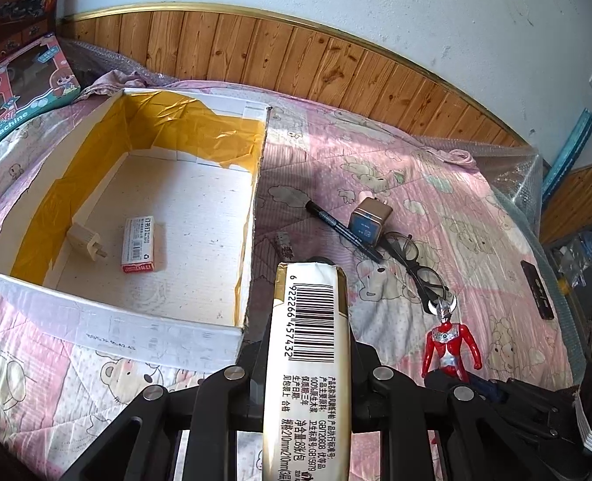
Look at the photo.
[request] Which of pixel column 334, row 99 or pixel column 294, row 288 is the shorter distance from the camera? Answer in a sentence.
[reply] Of pixel column 334, row 99 and pixel column 294, row 288, the camera is closer to pixel column 294, row 288.
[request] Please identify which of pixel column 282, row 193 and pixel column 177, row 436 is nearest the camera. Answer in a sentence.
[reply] From the camera's viewpoint, the closer of pixel column 282, row 193 and pixel column 177, row 436 is pixel column 177, row 436.
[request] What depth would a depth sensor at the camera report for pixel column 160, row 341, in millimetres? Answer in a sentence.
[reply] In this image, the depth of pixel column 160, row 341 is roughly 158 mm.
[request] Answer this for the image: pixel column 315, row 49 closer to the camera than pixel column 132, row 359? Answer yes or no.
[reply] no
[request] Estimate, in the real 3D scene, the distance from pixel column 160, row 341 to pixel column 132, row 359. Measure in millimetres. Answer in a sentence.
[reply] The vector from pixel column 160, row 341 to pixel column 132, row 359 has a length of 90 mm.
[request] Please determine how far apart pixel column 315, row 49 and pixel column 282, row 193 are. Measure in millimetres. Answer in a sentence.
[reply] Between pixel column 315, row 49 and pixel column 282, row 193, the distance is 430 mm.
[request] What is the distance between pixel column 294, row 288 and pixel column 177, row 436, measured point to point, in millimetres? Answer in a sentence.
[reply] The straight-line distance between pixel column 294, row 288 and pixel column 177, row 436 is 65 mm.
